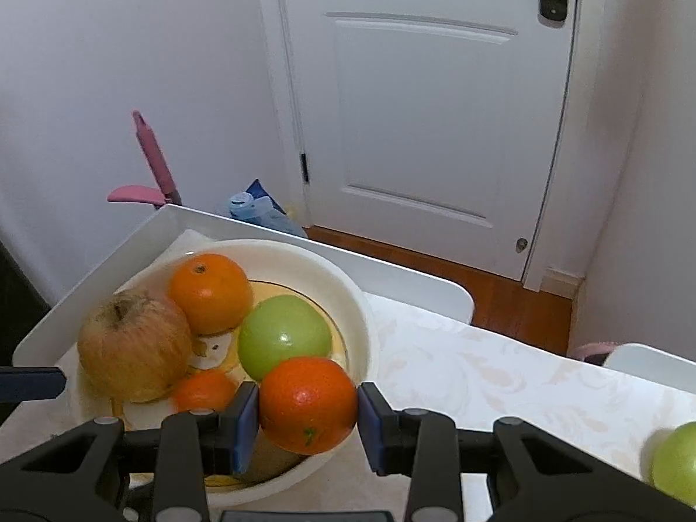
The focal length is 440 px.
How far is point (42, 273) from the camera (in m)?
0.739
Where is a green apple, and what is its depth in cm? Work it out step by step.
Pixel: (284, 327)
Endpoints: (237, 349), (323, 318)
Span in the image = sqrt((323 - 237)^2 + (349 - 318)^2) = 91 px
Actual span ≈ 5.3 cm
Distance from the camera = focal length * actual span / span in the image = 440 * 5.3 / 91 = 25.6 cm
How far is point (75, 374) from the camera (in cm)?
25.4
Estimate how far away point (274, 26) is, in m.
1.057
